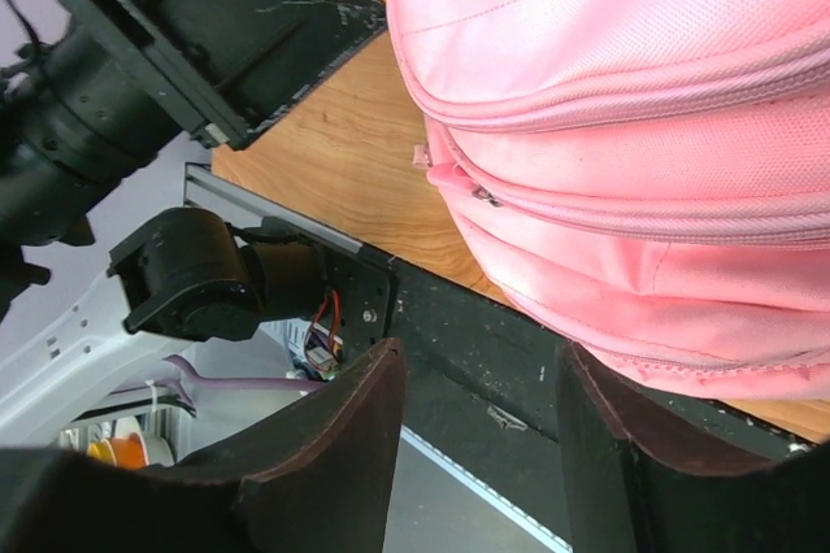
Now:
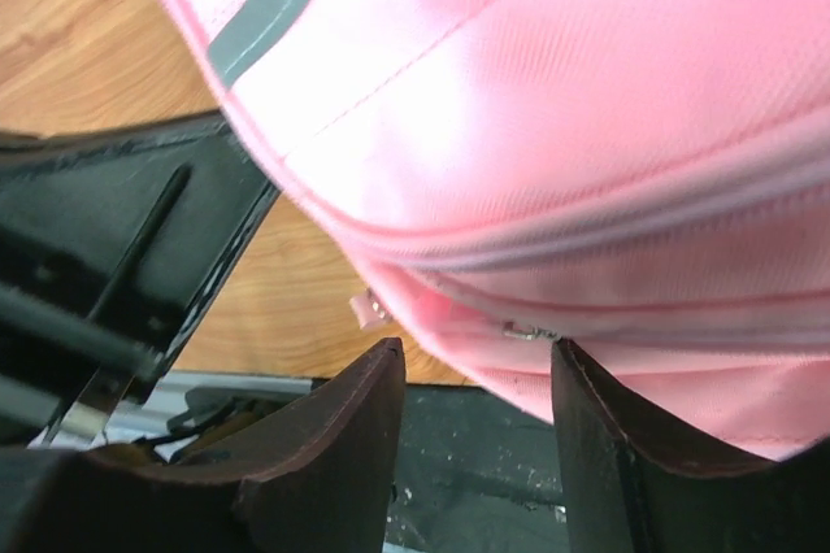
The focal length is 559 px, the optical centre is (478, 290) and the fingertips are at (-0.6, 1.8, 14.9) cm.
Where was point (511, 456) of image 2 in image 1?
[478, 355]
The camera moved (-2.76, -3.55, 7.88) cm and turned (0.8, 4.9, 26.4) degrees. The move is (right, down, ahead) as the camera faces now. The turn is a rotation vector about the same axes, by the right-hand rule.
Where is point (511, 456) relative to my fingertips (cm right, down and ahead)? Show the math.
Match in image 1: (478, 355)
Lens distortion: small
With the camera's turn undone = (478, 355) rotated by (-0.8, -4.9, -26.4) degrees = (463, 367)
Shift in y = 367 - 456 = -89 px
Pixels from centre = 367 - 290 = 77 px
Depth = (focal length * move down - pixels from centre * move ahead) / shift = (559 * (-3.55) - 77 * 7.88) / (-89) = (-1984.45 - 606.76) / (-89) = -2591.21 / (-89) = 29.1 cm
Right of the camera = (x - centre x) * depth / focal length = (511 - 478) * 29.1 / 559 = 1.7 cm
Down from the camera = (y - centre y) * depth / focal length = (456 - 290) * 29.1 / 559 = 8.6 cm
Offset = (right, down, depth) - fingertips = (1.7, 8.6, 29.1) - (-0.6, 1.8, 14.9) = (2.3, 6.8, 14.2) cm
Between the fingers? no
